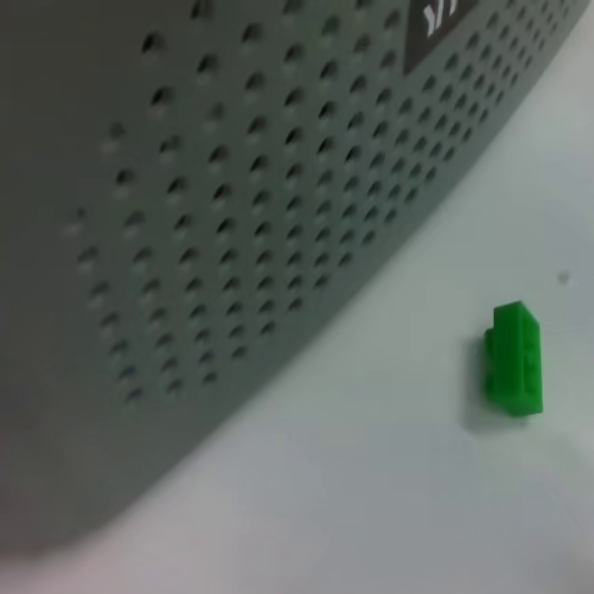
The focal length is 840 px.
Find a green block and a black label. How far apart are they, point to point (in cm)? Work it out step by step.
Green block: pixel (512, 340), depth: about 25.6 cm
Black label: pixel (431, 20), depth: about 19.3 cm
Gap across the image: about 7.9 cm
Depth gap = 25.6 - 19.3 = 6.3 cm
Distance = sqrt(gap across the image^2 + depth gap^2) = sqrt(7.9^2 + 6.3^2) = 10.1 cm
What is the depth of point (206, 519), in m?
0.234
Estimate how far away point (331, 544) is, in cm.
23.3
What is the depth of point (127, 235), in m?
0.148
